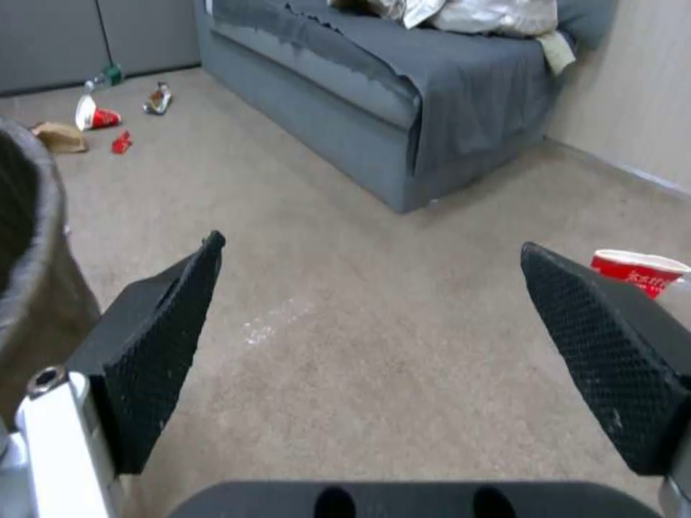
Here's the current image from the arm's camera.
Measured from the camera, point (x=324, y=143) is 1.04 m away.
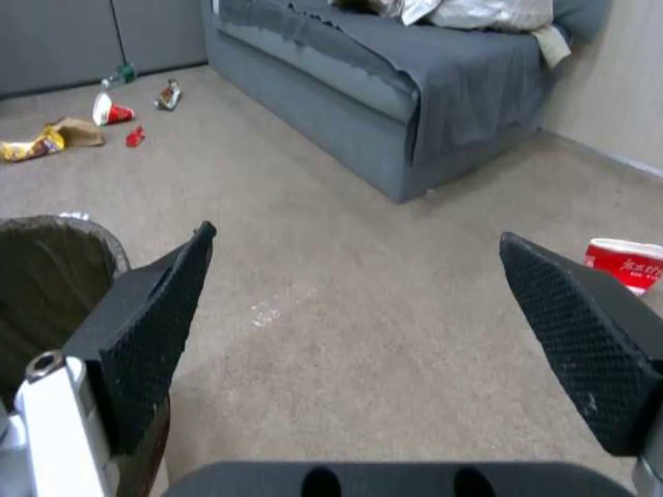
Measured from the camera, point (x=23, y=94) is 1.40 m away.
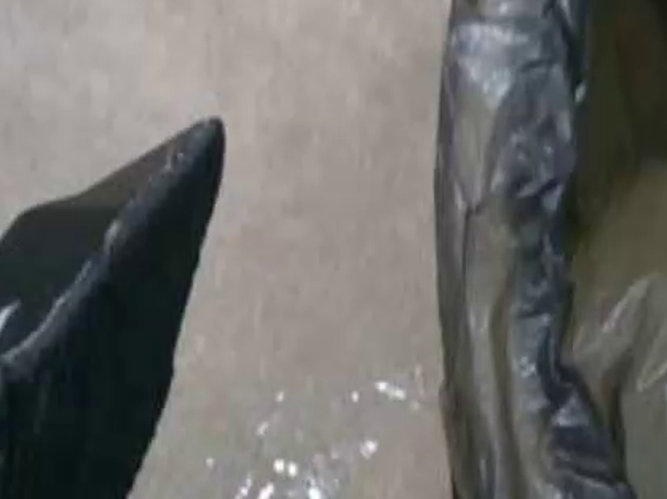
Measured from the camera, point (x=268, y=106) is 0.44 m away.
